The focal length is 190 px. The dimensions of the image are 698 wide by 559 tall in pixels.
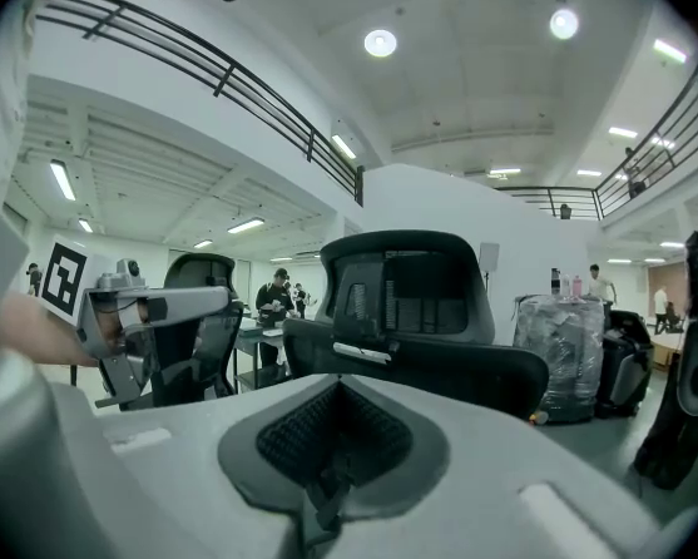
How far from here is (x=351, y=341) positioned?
25.3 cm

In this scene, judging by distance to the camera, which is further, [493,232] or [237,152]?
[493,232]

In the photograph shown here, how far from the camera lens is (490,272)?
7.850 feet

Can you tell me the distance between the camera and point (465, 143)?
481.9cm

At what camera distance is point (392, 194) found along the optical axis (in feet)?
10.770

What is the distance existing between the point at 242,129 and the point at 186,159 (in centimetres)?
87.4

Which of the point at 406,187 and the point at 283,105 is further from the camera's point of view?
the point at 406,187

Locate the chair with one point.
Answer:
(415, 295)

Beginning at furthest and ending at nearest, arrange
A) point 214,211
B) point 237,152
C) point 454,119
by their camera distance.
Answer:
point 454,119
point 214,211
point 237,152

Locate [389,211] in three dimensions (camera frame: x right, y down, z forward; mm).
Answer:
(732, -1236, 3284)

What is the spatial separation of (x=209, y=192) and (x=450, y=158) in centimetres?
731.9

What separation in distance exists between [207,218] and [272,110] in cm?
246.1

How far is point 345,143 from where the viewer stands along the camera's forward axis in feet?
16.471

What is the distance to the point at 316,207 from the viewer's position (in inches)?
105.02

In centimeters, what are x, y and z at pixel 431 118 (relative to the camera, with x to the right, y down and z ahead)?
(247.5, -470.9, 431.3)

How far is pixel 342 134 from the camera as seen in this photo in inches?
191.58

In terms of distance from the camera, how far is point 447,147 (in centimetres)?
516.6

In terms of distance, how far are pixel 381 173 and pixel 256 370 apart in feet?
12.559
